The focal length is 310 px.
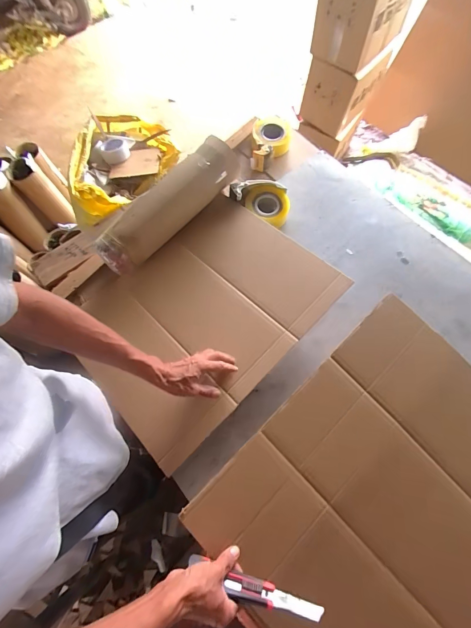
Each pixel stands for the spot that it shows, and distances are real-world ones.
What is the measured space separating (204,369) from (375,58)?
1.496 metres

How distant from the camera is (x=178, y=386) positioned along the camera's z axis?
21.90 inches

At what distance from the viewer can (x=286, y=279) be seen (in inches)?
31.25

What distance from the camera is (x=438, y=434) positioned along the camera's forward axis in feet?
1.843

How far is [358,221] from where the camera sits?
88.4 centimetres

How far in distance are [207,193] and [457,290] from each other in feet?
2.318

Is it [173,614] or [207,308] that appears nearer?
[173,614]

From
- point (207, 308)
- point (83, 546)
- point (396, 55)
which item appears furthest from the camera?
point (396, 55)

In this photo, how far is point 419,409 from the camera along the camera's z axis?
0.572 metres

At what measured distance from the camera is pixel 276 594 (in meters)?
0.461

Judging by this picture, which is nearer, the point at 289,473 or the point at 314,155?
the point at 289,473

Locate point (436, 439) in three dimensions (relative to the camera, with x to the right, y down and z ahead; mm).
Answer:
(367, 229, 560)

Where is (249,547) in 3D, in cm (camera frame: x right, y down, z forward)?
(2.3, 38.0, 50.0)

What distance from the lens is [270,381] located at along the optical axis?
715 mm

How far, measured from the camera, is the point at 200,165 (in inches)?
31.15

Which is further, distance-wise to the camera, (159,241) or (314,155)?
(314,155)

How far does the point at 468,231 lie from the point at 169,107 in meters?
2.095

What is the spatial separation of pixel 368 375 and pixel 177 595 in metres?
0.456

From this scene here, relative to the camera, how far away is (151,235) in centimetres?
79.1

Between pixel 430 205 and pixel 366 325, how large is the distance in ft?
5.049

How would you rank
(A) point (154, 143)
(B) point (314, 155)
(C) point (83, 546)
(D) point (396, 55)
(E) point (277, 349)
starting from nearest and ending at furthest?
(C) point (83, 546)
(E) point (277, 349)
(B) point (314, 155)
(A) point (154, 143)
(D) point (396, 55)

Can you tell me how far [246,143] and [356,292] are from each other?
1.902 feet

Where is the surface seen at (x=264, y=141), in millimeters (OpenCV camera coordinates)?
(89, -525, 932)
